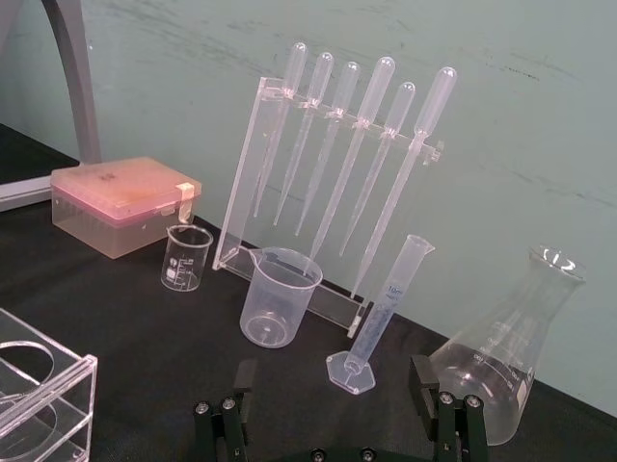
**Give me the range from the camera to the point at <259, 226>.**
About 71 centimetres

**How far does the point at <198, 245> sit from the point at <431, 269>?**
About 44 centimetres

**Which one is closer to the lens, the point at <310, 415> or the point at <431, 269>, in this image?**
The point at <310, 415>

**Compare the depth of the point at <559, 211> and the point at <267, 211>; which is closer to the camera?**
The point at <559, 211>

